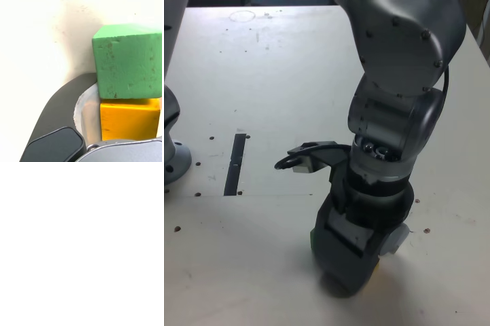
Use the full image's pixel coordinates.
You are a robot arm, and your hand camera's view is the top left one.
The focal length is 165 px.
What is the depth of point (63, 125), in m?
0.075
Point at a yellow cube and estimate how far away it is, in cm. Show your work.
Pixel: (130, 119)
Opposite edges: (100, 120), (159, 119)
Apparent size = sqrt((159 - 100)^2 + (120 - 119)^2) = 59 px
Real size: about 3.7 cm
Distance = focal length * real size / apparent size = 165 * 3.7 / 59 = 10.3 cm
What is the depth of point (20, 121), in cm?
19.6
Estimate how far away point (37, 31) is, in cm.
13.6
